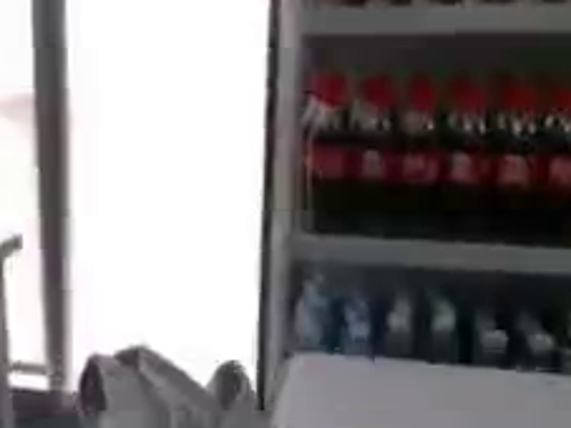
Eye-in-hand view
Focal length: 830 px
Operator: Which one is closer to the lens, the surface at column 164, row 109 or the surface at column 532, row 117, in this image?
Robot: surface at column 532, row 117
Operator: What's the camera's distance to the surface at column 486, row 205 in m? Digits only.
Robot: 1.41
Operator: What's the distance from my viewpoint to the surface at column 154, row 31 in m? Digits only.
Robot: 2.04
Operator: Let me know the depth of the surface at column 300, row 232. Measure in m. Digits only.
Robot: 1.44
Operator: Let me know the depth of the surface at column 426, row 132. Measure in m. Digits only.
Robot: 1.39
